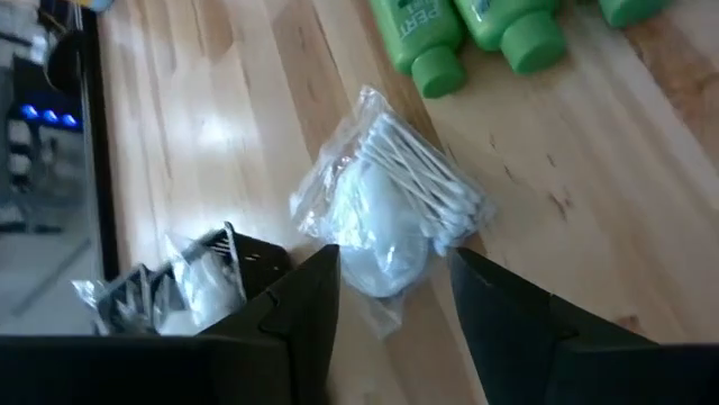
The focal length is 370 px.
Question: Does the green bottle at (418, 23) lie on the left-hand or right-hand side of the gripper?
Answer: To reach the green bottle at (418, 23), the hand has to go right.

Question: Estimate depth: the green bottle at (418, 23). No need to be exact.
Answer: The estimated depth of the green bottle at (418, 23) from the camera is 7 inches.

Question: wrist view, how much up or down to line the jaws with the green bottle at (418, 23)? No need to be exact.
Answer: In the wrist view, the vertical jog that puts the tool tip in line with the green bottle at (418, 23) is 3 inches up.

